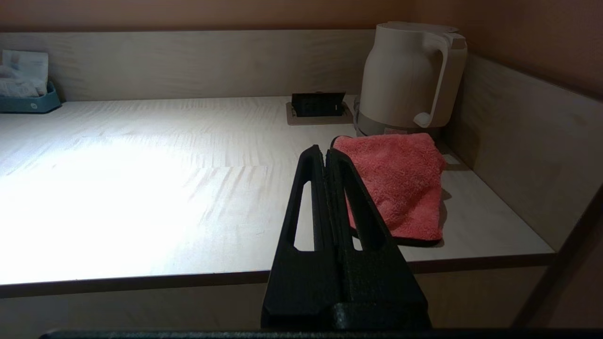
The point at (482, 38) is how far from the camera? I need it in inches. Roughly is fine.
roughly 18 inches
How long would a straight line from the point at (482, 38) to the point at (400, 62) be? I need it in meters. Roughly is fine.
roughly 0.14 meters
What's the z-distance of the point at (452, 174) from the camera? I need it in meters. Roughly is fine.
roughly 0.46 meters
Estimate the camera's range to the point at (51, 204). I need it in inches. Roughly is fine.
roughly 16 inches
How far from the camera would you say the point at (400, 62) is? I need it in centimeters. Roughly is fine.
roughly 44 centimeters
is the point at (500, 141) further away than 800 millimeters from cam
nope
